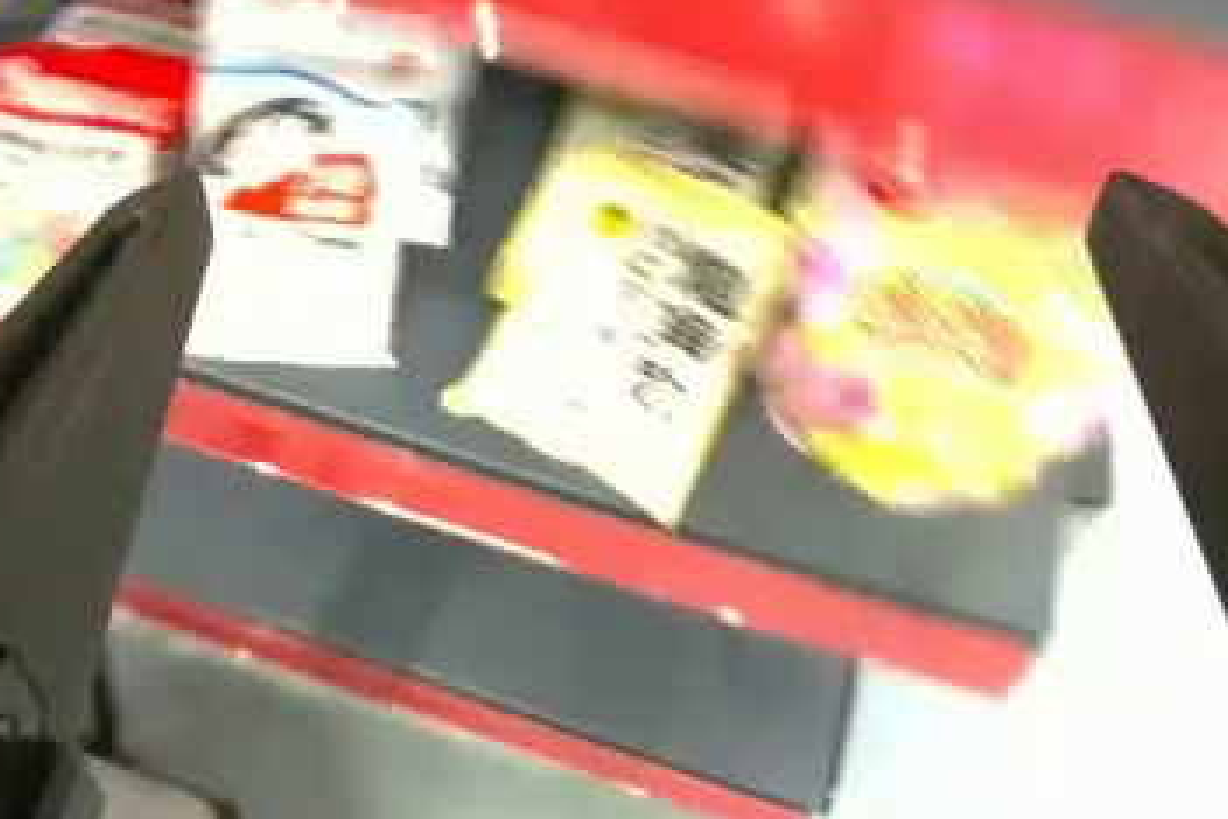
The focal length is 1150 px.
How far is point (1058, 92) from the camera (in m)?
0.242
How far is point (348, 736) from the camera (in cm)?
99.1
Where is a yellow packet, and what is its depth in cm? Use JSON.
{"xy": [603, 376], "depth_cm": 61.8}
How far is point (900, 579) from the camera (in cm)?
60.2
